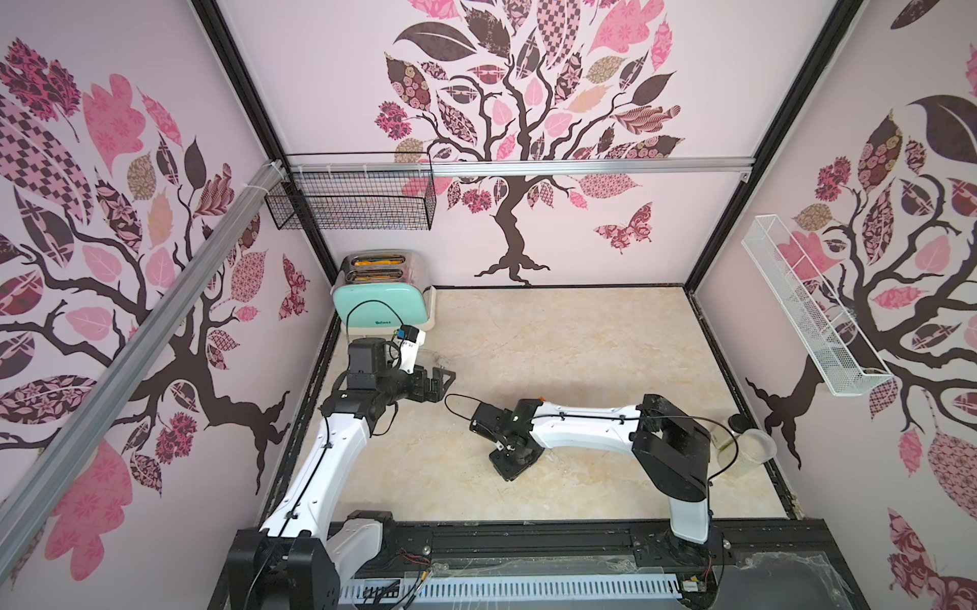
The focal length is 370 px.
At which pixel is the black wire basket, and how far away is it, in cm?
(396, 188), 95.0 cm
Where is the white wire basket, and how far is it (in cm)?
(842, 353), 67.3 cm
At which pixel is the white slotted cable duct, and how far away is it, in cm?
(662, 587), 71.3 cm
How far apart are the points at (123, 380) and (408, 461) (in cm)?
54.0
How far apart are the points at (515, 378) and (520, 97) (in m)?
0.69
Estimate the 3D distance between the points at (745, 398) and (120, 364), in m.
1.33
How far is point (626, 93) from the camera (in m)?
0.83
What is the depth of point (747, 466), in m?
0.79
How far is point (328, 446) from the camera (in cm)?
50.1
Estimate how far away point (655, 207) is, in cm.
106.1
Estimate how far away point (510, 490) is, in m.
0.83
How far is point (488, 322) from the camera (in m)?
1.15
